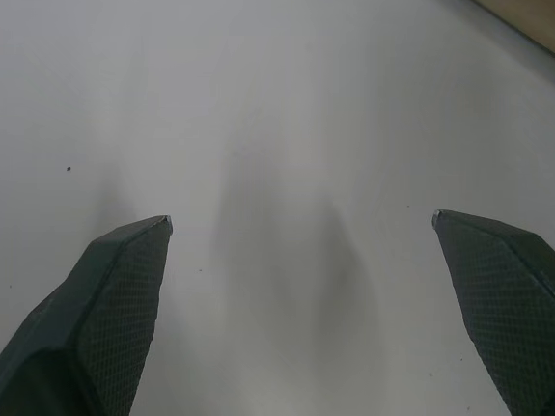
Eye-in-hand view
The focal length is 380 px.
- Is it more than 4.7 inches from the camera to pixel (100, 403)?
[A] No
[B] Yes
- A
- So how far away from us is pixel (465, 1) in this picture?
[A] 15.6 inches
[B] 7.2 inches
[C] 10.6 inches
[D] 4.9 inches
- B
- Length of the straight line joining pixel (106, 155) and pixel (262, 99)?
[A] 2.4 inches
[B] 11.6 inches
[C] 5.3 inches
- A
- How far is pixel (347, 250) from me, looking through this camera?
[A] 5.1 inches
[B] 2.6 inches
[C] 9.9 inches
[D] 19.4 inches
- A
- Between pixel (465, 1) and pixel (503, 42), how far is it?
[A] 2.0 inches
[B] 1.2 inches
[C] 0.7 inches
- B
